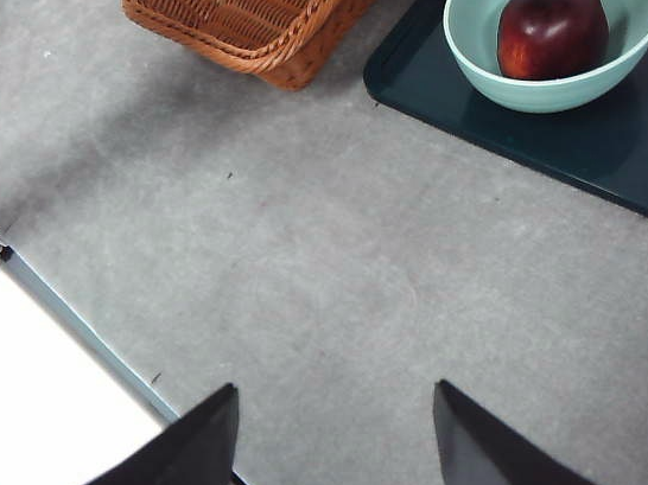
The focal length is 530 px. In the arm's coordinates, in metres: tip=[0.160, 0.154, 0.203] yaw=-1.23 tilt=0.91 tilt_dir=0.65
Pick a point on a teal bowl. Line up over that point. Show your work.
Teal bowl: pixel (636, 11)
Where the gripper would land: (460, 483)
Error right in the picture ≈ 0.131 m
Error up in the picture ≈ 0.244 m
Picture right, in the arm's axes = (cos(yaw), sin(yaw)) = (cos(-1.23), sin(-1.23)) = (0.334, -0.942)
Picture up, in the arm's axes = (-sin(yaw), cos(yaw)) = (0.942, 0.334)
Move = error right * picture right + error up * picture up = 0.131 * (0.334, -0.942) + 0.244 * (0.942, 0.334) = (0.274, -0.042) m
New position = tip + move = (0.160, 0.154) + (0.274, -0.042) = (0.434, 0.112) m
Distance to move = sqrt(0.274^2 + (-0.042)^2) = 0.277 m
Already lined up (within 0.02 m)? 0.277 >= 0.02, so no
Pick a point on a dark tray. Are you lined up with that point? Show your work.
Dark tray: pixel (628, 147)
Where the gripper would land: (460, 483)
Error right in the picture ≈ 0.115 m
Error up in the picture ≈ 0.179 m
Picture right, in the arm's axes = (cos(yaw), sin(yaw)) = (cos(-1.23), sin(-1.23)) = (0.334, -0.942)
Picture up, in the arm's axes = (-sin(yaw), cos(yaw)) = (0.942, 0.334)
Move = error right * picture right + error up * picture up = 0.115 * (0.334, -0.942) + 0.179 * (0.942, 0.334) = (0.207, -0.049) m
New position = tip + move = (0.160, 0.154) + (0.207, -0.049) = (0.367, 0.105) m
Distance to move = sqrt(0.207^2 + (-0.049)^2) = 0.213 m
Lined up (within 0.02 m)? 0.213 >= 0.02, so no
